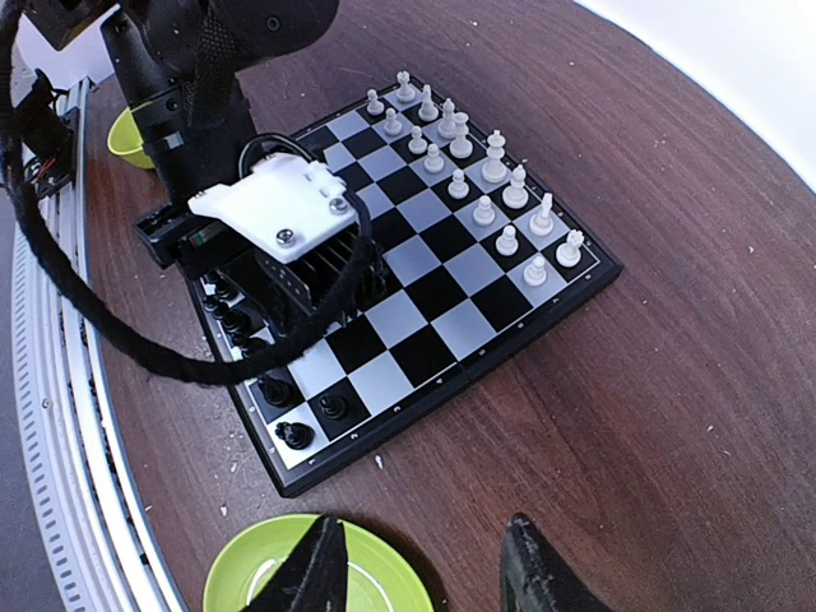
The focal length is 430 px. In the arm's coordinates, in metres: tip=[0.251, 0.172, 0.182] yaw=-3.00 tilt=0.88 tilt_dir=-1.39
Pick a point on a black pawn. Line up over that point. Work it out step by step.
Black pawn: pixel (296, 434)
Spot straight below the gripper: (437, 517)
Gap right in the image ≈ -0.084 m
Gap up in the image ≈ 0.050 m
Image right, in the arm's axes = (cos(yaw), sin(yaw)) = (cos(-3.00), sin(-3.00)) = (-0.990, -0.141)
Image up, in the arm's axes = (-sin(yaw), cos(yaw)) = (0.141, -0.990)
Move = gap right × image right + gap up × image up = -0.084 × (-0.990, -0.141) + 0.050 × (0.141, -0.990) = (0.090, -0.038) m
Target = tip + move = (0.251, 0.172) + (0.090, -0.038) = (0.341, 0.134) m
Distance to move = √(0.090² + (-0.038)²) = 0.098 m
Lined up already (within 0.02 m)? 0.098 ≥ 0.02, so no
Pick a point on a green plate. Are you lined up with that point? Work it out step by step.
Green plate: pixel (384, 585)
Spot straight below the gripper: (437, 517)
Gap right in the image ≈ -0.033 m
Gap up in the image ≈ -0.044 m
Image right, in the arm's axes = (cos(yaw), sin(yaw)) = (cos(-3.00), sin(-3.00)) = (-0.990, -0.141)
Image up, in the arm's axes = (-sin(yaw), cos(yaw)) = (0.141, -0.990)
Move = gap right × image right + gap up × image up = -0.033 × (-0.990, -0.141) + (-0.044) × (0.141, -0.990) = (0.026, 0.048) m
Target = tip + move = (0.251, 0.172) + (0.026, 0.048) = (0.277, 0.220) m
Distance to move = √(0.026² + 0.048²) = 0.055 m
Lined up (within 0.02 m)? 0.055 ≥ 0.02, so no
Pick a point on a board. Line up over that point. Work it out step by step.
Board: pixel (457, 311)
Spot straight below the gripper: (437, 517)
Gap right in the image ≈ 0.018 m
Gap up in the image ≈ 0.132 m
Image right, in the arm's axes = (cos(yaw), sin(yaw)) = (cos(-3.00), sin(-3.00)) = (-0.990, -0.141)
Image up, in the arm's axes = (-sin(yaw), cos(yaw)) = (0.141, -0.990)
Move = gap right × image right + gap up × image up = 0.018 × (-0.990, -0.141) + 0.132 × (0.141, -0.990) = (0.001, -0.133) m
Target = tip + move = (0.251, 0.172) + (0.001, -0.133) = (0.252, 0.039) m
Distance to move = √(0.001² + (-0.133)²) = 0.133 m
Lined up already (within 0.02 m)? 0.133 ≥ 0.02, so no
